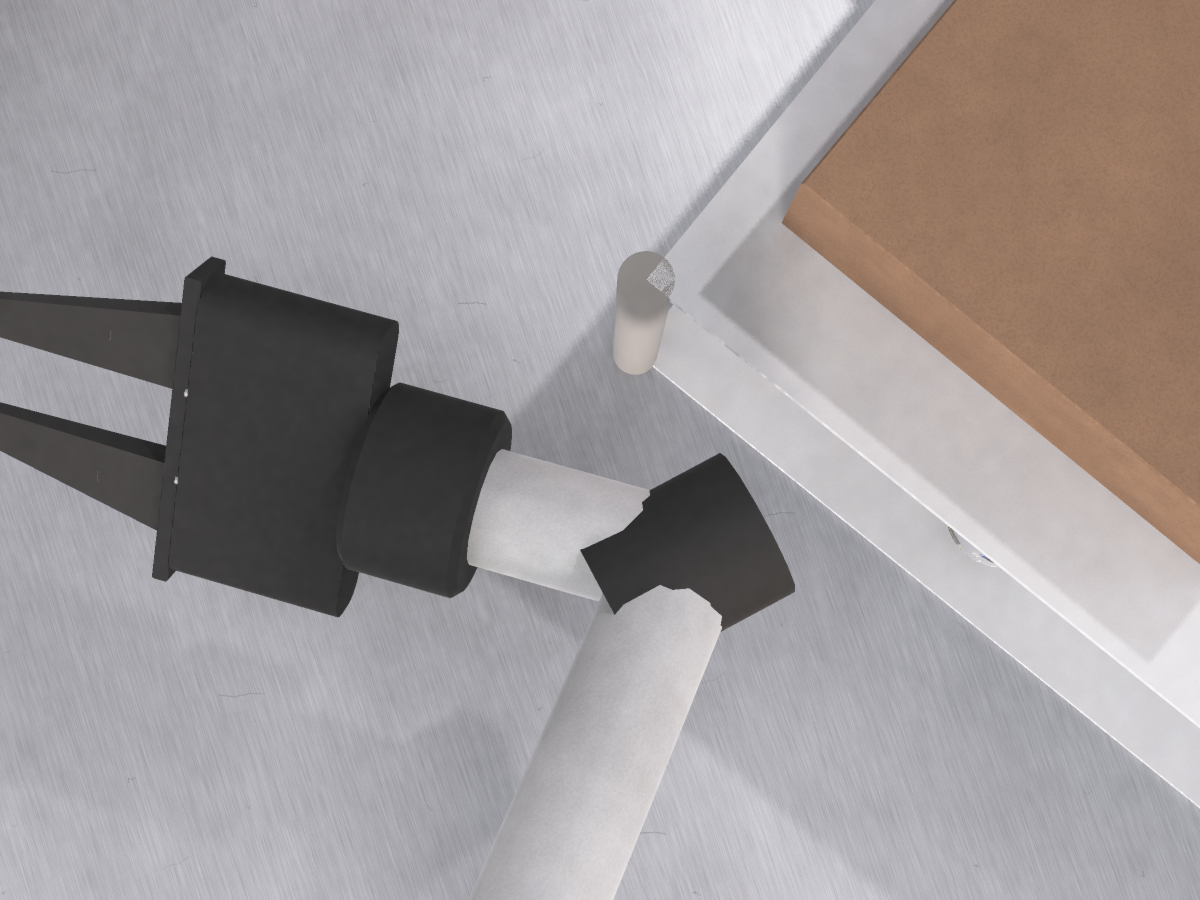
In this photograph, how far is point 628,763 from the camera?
0.57m

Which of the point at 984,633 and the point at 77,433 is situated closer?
the point at 77,433

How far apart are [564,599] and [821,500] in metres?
0.13

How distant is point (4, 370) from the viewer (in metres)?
0.86

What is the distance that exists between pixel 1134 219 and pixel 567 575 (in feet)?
0.72

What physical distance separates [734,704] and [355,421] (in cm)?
30.6

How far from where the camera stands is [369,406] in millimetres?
611

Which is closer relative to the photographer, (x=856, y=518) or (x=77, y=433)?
(x=77, y=433)

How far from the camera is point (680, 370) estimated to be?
860 mm

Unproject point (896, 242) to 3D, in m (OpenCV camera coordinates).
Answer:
(0.097, -0.068, 0.602)

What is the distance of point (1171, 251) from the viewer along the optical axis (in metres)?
0.60

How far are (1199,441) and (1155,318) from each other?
42mm

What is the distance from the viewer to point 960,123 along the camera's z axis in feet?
1.99

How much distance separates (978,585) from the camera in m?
0.85

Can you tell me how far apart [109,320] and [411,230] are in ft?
0.86

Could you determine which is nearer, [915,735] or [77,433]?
[77,433]

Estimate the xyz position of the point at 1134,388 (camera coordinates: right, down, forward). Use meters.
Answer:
(0.173, -0.020, 0.599)

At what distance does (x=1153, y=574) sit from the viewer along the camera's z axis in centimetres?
65.9

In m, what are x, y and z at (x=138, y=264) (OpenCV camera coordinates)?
(-0.217, -0.087, 0.869)

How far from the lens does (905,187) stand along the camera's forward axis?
1.981 feet

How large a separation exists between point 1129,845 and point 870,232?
1.262 ft
